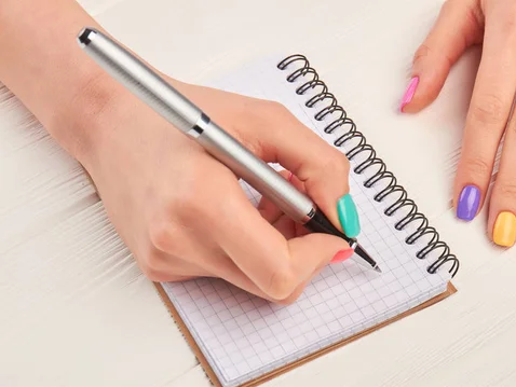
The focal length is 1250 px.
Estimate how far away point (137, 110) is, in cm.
49.9
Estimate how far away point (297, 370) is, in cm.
49.9
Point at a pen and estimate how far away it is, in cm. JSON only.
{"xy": [208, 135], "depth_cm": 45.0}
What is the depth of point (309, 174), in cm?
48.7
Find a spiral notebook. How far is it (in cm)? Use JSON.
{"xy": [339, 288], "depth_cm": 51.3}
